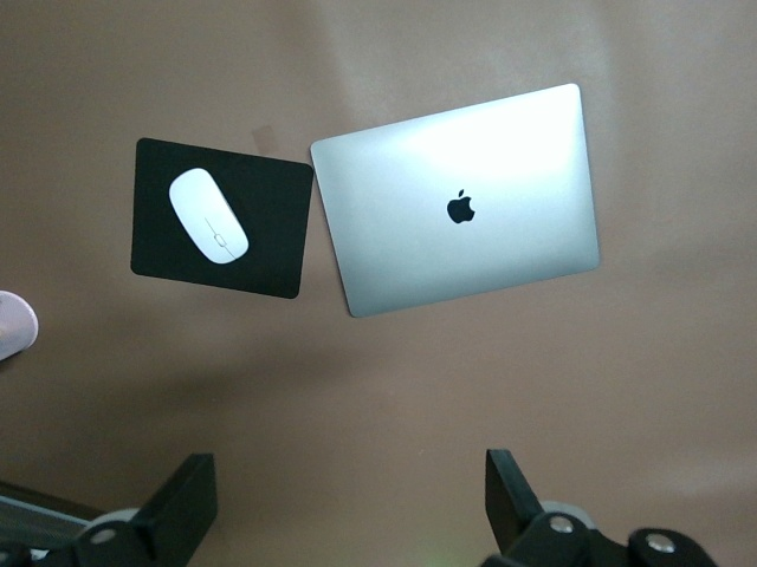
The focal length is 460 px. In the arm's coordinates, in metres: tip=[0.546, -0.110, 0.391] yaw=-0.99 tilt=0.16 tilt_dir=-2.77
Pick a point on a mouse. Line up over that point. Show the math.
Mouse: at (206, 215)
Where the gripper would land: (384, 262)
Offset right in the picture ≈ -0.200 m
Offset up in the picture ≈ 0.060 m
Picture right, in the arm's axes = (cos(yaw), sin(yaw)) = (cos(-0.99), sin(-0.99)) = (0.549, -0.836)
Picture up, in the arm's axes = (-sin(yaw), cos(yaw)) = (0.836, 0.549)
Move = offset right × picture right + offset up × picture up = -0.200 × (0.549, -0.836) + 0.060 × (0.836, 0.549) = (-0.060, 0.200) m
Goal = tip + move = (0.546, -0.110) + (-0.060, 0.200) = (0.486, 0.090) m
Length of the move = √((-0.060)² + 0.200²) = 0.209 m
Lined up already (within 0.02 m)? 0.209 ≥ 0.02, so no
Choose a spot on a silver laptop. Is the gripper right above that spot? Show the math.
Silver laptop: at (455, 203)
Where the gripper would land: (384, 262)
Offset right in the picture ≈ 0.083 m
Offset up in the picture ≈ 0.068 m
Picture right, in the arm's axes = (cos(yaw), sin(yaw)) = (cos(-0.99), sin(-0.99)) = (0.549, -0.836)
Picture up, in the arm's axes = (-sin(yaw), cos(yaw)) = (0.836, 0.549)
Move = offset right × picture right + offset up × picture up = 0.083 × (0.549, -0.836) + 0.068 × (0.836, 0.549) = (0.102, -0.032) m
Goal = tip + move = (0.546, -0.110) + (0.102, -0.032) = (0.648, -0.142) m
Length of the move = √(0.102² + (-0.032)²) = 0.107 m
Lined up (within 0.02 m)? 0.107 ≥ 0.02, so no
